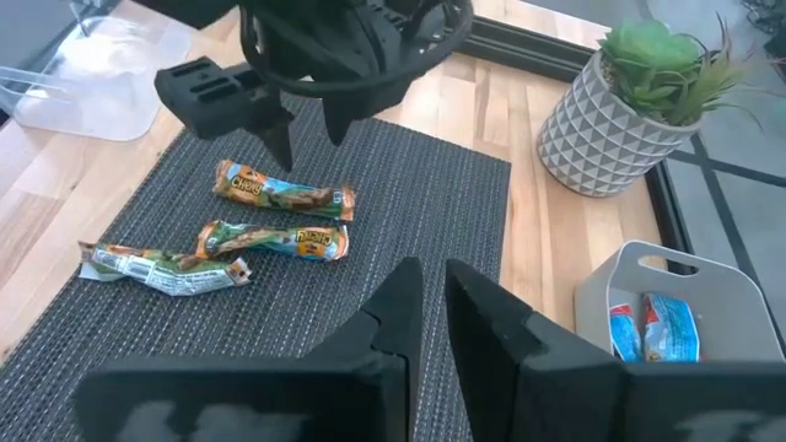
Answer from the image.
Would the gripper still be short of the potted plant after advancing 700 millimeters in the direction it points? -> Nope.
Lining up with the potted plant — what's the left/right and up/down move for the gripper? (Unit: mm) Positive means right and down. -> (244, -48)
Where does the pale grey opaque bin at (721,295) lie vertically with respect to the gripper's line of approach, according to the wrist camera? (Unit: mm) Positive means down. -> 144
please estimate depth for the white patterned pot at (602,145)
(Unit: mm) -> 420
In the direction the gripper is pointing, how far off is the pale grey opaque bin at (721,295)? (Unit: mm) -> 231
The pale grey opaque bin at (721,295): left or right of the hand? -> right
